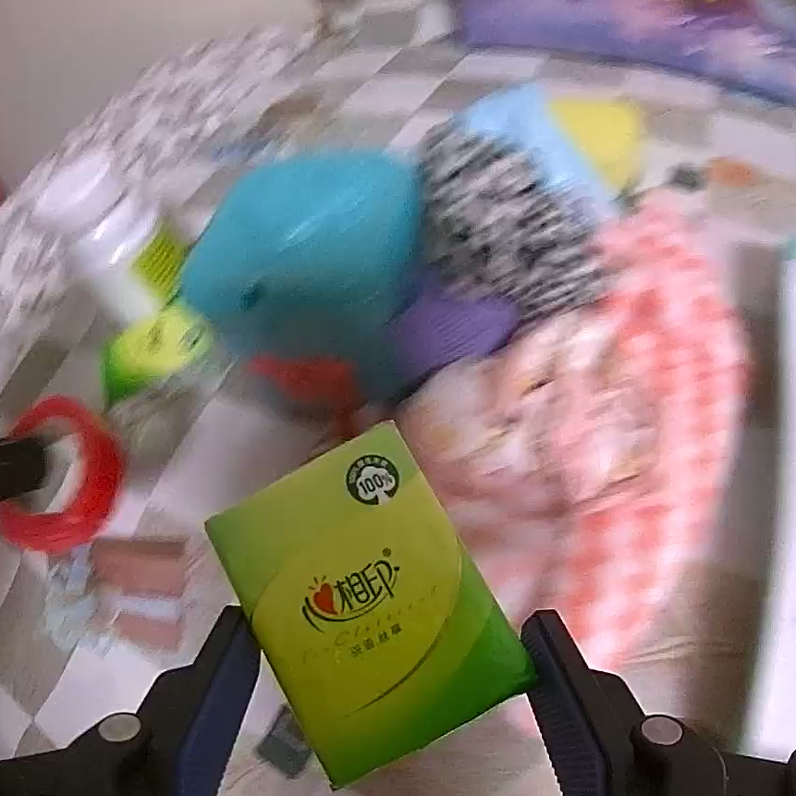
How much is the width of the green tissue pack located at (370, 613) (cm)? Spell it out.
four centimetres

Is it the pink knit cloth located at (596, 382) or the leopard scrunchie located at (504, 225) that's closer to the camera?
the leopard scrunchie

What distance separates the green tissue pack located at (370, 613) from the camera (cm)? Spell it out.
ten centimetres

